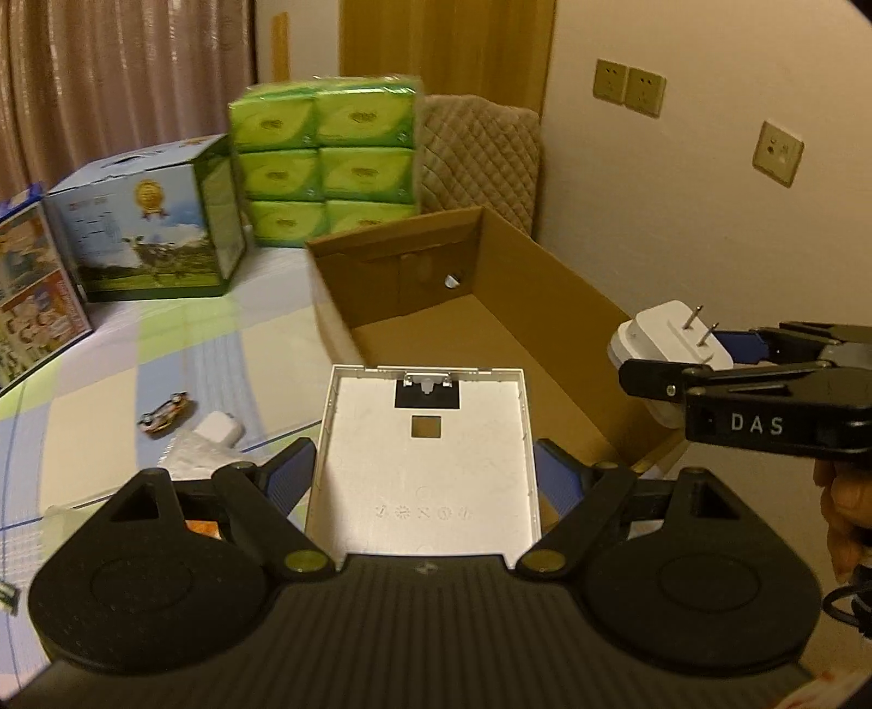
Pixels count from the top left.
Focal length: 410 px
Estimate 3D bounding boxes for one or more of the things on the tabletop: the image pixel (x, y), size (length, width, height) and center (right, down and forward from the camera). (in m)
1. toy car: [159, 420]; [0.063, 0.019, 0.028]; [-0.269, 0.067, 0.343] m

